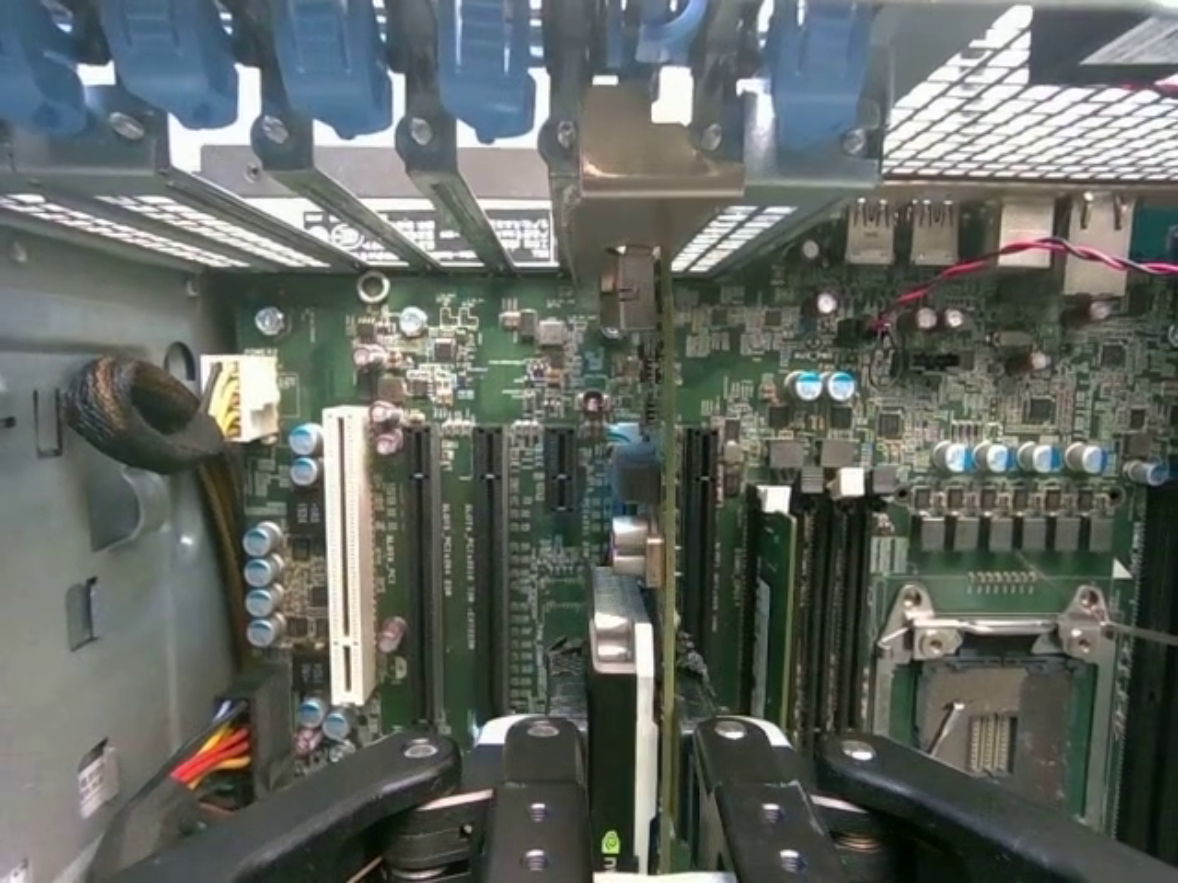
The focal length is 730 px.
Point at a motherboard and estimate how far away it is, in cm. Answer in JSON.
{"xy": [910, 492], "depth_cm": 21.9}
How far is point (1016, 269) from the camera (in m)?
0.187
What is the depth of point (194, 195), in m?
0.118
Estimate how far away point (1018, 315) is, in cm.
21.3
